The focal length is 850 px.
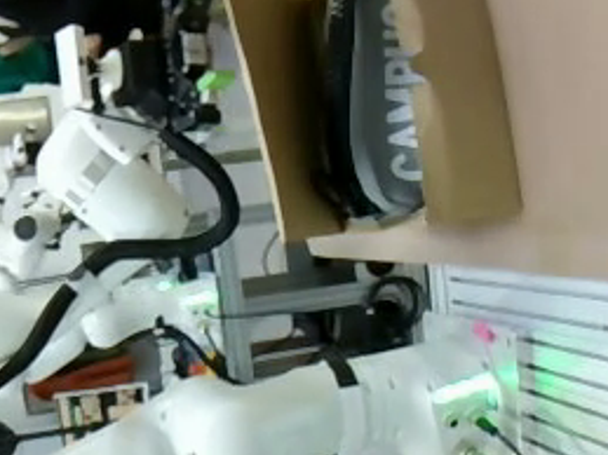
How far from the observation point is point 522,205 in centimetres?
68.0

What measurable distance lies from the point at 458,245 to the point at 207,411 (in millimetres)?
329

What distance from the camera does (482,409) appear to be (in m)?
0.99

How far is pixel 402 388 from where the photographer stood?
99.3 cm

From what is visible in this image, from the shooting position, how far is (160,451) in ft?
3.12

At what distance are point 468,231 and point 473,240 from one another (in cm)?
1.3

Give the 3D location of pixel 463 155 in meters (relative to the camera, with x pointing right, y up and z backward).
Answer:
(0.129, 0.059, -0.686)

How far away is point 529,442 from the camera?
3.173 feet

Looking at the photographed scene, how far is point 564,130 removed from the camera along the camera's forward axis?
612mm

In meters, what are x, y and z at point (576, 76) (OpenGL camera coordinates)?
(0.194, 0.110, -0.587)

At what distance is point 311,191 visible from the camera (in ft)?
2.87

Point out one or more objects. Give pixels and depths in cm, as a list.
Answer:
- box (461, 52): 69.1 cm

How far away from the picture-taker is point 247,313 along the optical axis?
249.6 cm

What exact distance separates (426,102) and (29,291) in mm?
548
